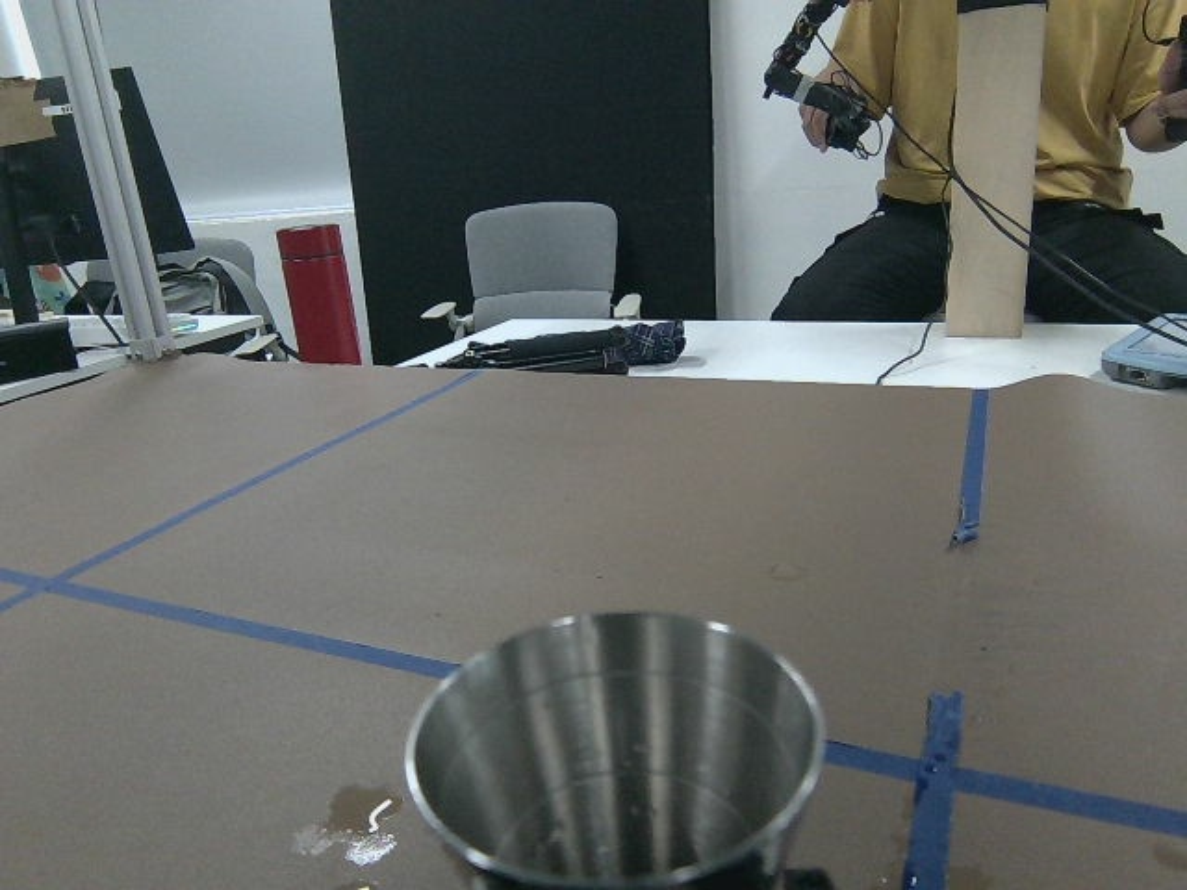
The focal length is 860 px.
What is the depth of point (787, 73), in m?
1.288
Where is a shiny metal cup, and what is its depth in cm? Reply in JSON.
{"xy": [603, 751], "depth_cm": 12.3}
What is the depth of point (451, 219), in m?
2.620
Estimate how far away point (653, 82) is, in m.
2.312
